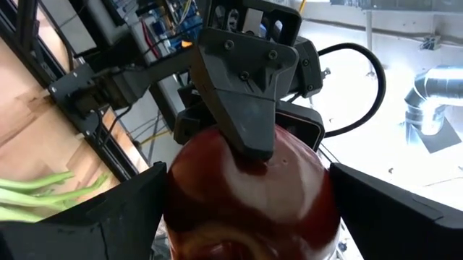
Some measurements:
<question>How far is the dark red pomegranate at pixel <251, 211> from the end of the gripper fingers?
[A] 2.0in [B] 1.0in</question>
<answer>[B]</answer>
